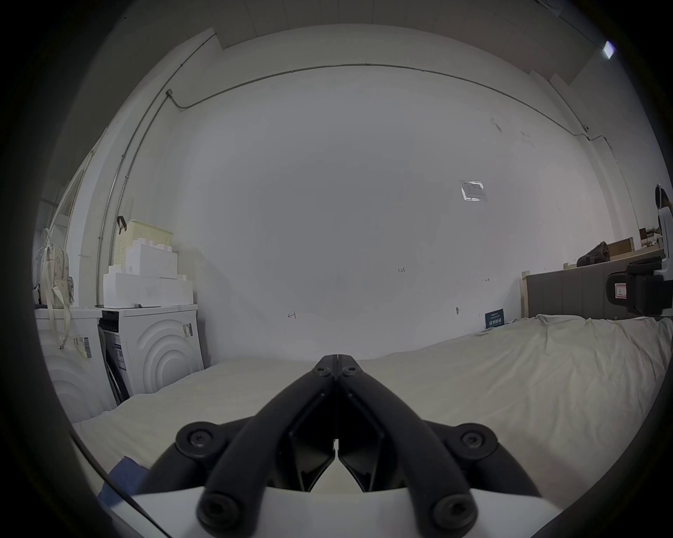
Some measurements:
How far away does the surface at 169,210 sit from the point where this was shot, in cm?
Roughly 123.8 centimetres from the viewpoint.
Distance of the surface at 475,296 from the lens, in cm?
Approximately 106.5 centimetres.
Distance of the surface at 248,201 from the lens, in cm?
Approximately 119.2 centimetres.
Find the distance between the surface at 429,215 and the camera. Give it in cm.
Maybe 113.6 centimetres.
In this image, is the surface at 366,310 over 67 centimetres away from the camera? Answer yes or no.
Yes
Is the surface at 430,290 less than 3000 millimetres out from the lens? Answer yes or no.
Yes
